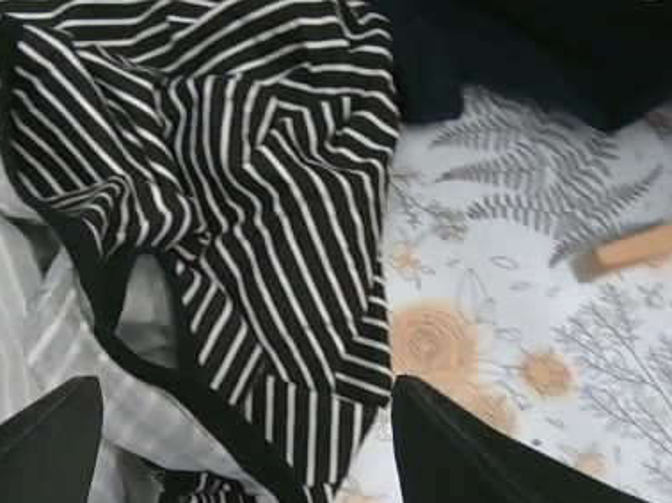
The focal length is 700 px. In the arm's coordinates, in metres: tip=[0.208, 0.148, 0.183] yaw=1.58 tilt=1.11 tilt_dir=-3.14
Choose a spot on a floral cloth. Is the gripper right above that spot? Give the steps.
Floral cloth: at (655, 377)
Spot straight below the gripper: (245, 421)
Gap right in the picture ≈ 0.188 m
Gap up in the picture ≈ 0.026 m
Picture right, in the arm's axes = (cos(yaw), sin(yaw)) = (cos(1.58), sin(1.58)) = (-0.009, 1.000)
Picture up, in the arm's axes = (-sin(yaw), cos(yaw)) = (-1.000, -0.009)
Move = gap right × picture right + gap up × picture up = 0.188 × (-0.009, 1.000) + 0.026 × (-1.000, -0.009) = (-0.028, 0.188) m
Target = tip + move = (0.208, 0.148) + (-0.028, 0.188) = (0.180, 0.336) m
Distance to move = √((-0.028)² + 0.188²) = 0.190 m
Lined up (within 0.02 m)? 0.190 ≥ 0.02, so no
